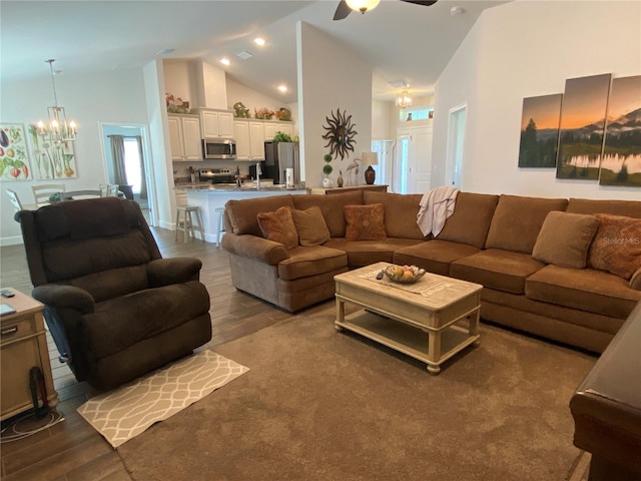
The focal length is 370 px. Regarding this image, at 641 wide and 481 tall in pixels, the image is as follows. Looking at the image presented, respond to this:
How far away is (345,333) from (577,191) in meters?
3.25

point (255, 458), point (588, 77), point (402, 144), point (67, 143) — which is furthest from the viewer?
point (402, 144)

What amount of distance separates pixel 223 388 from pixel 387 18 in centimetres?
520

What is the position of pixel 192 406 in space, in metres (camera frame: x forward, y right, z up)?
(2.09, -0.71, -0.93)

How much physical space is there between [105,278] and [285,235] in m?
1.58

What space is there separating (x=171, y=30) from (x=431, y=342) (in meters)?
4.90

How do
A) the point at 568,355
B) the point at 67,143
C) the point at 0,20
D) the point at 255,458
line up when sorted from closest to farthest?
the point at 255,458
the point at 568,355
the point at 0,20
the point at 67,143

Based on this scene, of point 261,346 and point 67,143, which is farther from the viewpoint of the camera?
point 67,143

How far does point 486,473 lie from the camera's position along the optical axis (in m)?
1.61

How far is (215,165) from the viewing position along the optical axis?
8555 millimetres

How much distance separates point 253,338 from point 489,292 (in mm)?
1896

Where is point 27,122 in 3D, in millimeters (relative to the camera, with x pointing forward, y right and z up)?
(6242, -4899, 1968)

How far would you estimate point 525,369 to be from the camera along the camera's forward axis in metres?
2.41

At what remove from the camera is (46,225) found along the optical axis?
2414 millimetres

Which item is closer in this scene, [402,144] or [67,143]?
[67,143]

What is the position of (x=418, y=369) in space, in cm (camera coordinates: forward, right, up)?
(243, 63, -84)

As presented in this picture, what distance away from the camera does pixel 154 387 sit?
225cm

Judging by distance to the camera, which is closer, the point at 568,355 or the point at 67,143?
the point at 568,355

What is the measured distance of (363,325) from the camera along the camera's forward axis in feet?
9.45

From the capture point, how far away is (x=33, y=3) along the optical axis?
300 centimetres

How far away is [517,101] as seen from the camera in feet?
14.9

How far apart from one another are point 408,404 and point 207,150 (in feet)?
23.5

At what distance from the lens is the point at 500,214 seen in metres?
3.55
